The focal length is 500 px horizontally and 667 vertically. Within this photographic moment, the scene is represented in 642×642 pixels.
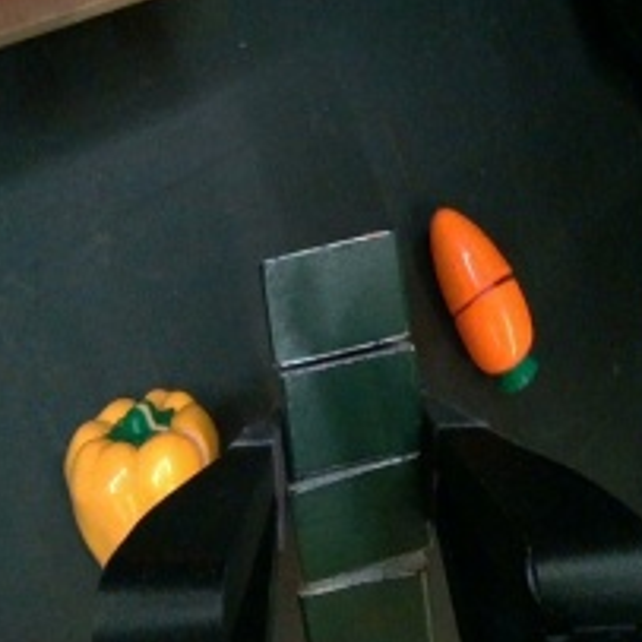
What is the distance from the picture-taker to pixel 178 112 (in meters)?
0.222

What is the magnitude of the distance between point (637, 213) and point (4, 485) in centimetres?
40.7

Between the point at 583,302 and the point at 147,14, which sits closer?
the point at 147,14

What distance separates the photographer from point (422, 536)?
12.4cm

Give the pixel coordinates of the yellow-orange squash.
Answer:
[140,469]

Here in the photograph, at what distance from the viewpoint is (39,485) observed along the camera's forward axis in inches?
7.40

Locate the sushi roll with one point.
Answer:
[346,412]

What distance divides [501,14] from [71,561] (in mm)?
324

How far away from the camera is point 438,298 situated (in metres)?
0.276

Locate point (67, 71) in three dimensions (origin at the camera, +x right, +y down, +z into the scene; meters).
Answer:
(-0.102, -0.076, 0.204)

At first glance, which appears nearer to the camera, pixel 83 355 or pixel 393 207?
pixel 83 355

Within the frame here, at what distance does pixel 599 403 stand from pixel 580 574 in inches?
11.86

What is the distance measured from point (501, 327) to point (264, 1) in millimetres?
169

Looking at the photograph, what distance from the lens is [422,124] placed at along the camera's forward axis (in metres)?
0.279

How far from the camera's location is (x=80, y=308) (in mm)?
199

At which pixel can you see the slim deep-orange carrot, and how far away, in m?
(485, 286), 0.253 m

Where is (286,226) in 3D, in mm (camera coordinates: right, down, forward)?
(-17, -34, 240)

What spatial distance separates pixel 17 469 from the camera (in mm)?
186

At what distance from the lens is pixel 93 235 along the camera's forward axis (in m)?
0.203

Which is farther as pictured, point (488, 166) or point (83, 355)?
point (488, 166)
